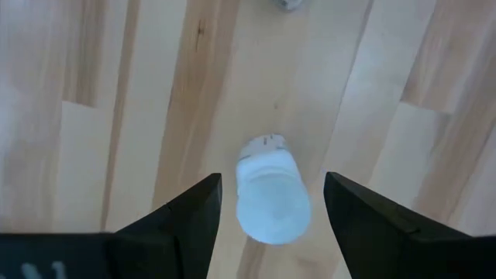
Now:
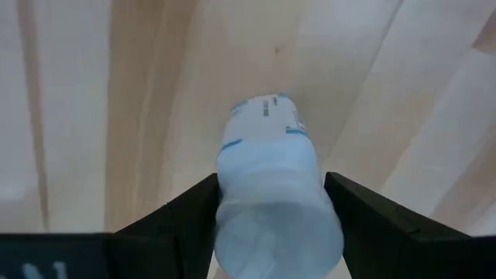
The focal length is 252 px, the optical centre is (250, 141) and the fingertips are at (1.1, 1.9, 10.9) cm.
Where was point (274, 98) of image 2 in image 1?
[271, 135]
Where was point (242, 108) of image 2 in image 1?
[250, 142]
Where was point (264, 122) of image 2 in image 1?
[264, 147]
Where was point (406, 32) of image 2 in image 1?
[356, 93]
